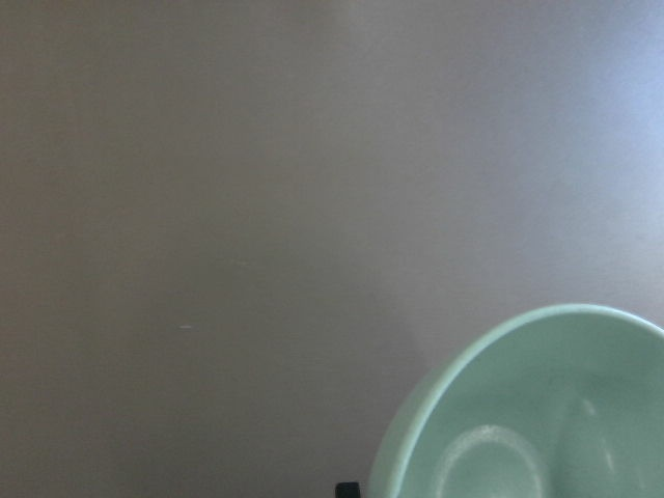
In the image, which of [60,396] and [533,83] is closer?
[60,396]

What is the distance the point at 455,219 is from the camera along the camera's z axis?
0.843ft

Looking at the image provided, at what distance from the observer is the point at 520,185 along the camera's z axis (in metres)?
0.28

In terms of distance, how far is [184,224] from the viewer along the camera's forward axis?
0.21 m

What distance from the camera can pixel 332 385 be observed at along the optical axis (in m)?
0.22

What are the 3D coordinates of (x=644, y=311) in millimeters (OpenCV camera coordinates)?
(186, 36, 286)

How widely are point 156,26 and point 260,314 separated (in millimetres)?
145

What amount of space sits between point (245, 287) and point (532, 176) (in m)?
0.18

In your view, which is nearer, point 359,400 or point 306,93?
point 359,400

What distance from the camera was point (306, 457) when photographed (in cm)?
20.9

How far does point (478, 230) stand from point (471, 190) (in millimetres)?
23

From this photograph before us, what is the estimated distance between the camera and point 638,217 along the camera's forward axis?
30.0 cm

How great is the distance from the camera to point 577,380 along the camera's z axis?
7.09 inches

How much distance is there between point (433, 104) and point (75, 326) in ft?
0.68

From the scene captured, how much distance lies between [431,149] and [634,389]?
14.7cm

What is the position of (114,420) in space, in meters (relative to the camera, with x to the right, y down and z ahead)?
(-0.086, 0.067, 0.190)

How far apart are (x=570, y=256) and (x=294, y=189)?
16.4 cm

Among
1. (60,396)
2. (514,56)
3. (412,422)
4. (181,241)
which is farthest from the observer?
(514,56)

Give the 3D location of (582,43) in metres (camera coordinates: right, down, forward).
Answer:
(0.165, -0.138, 0.317)

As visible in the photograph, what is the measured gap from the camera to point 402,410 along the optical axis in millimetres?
150

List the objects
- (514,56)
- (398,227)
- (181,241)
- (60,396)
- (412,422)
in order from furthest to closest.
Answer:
(514,56)
(398,227)
(181,241)
(60,396)
(412,422)

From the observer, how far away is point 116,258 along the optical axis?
20.3cm
